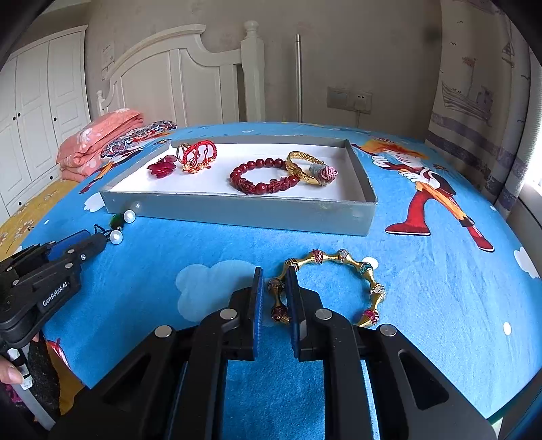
Q: From the camera's point of view, is pixel <235, 80> or pixel <191, 354> farther away? Reply in plain English.
A: Given pixel <191, 354> and pixel <235, 80>, the farther one from the lens is pixel <235, 80>.
Q: How long would a straight line from pixel <191, 354> to pixel <235, 80> be? Reply in plain English.
A: In the real scene, pixel <191, 354> and pixel <235, 80> are separated by 95.1 centimeters, point to point.
Q: Checking: how far is pixel <180, 303> from my camera right now? Reply in plain English.
A: The depth of pixel <180, 303> is 11.8 centimeters.
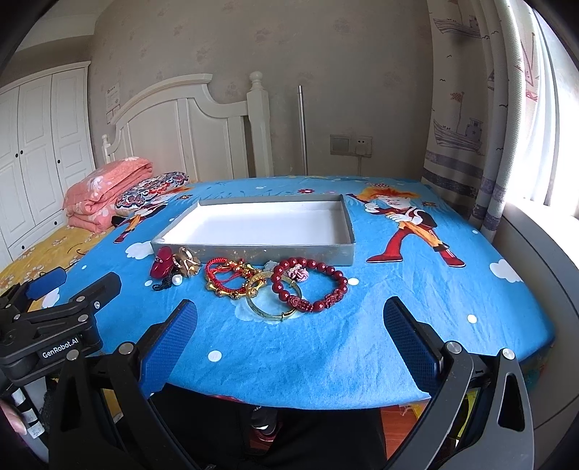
Q: From the camera's point of view, is pixel <106, 317> or pixel <341, 96> farther away? Reply in plain English.
A: Given pixel <341, 96> and pixel <106, 317>, the farther one from the lens is pixel <341, 96>.
Q: How long would a straight line from pixel <110, 155> to pixel <190, 364> be? Reply in plain English.
A: In the real scene, pixel <110, 155> and pixel <190, 364> are separated by 198.5 centimeters, point to point.
Q: Checking: how far is pixel <157, 332> from my camera right now? Reply in plain English.
A: The depth of pixel <157, 332> is 7.3 centimeters.
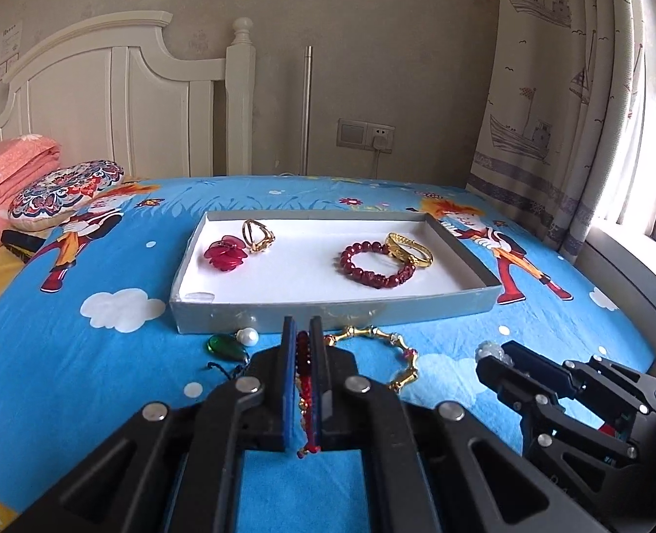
Q: From the camera's point of view, is pixel <404, 86> or pixel <544, 294> farther away? Reply in plain English.
A: Given pixel <544, 294> and pixel <404, 86>, the farther one from the lens is pixel <404, 86>.
Q: How long would a straight line from pixel <484, 234> to pixel <399, 238> be? Reply in plain English.
A: In the real scene, pixel <484, 234> and pixel <399, 238> are separated by 19.1 centimeters, point to point.
Q: Checking: how far is pixel <399, 238> from my camera right now? Reply in plain English.
A: The depth of pixel <399, 238> is 36.2 centimeters.
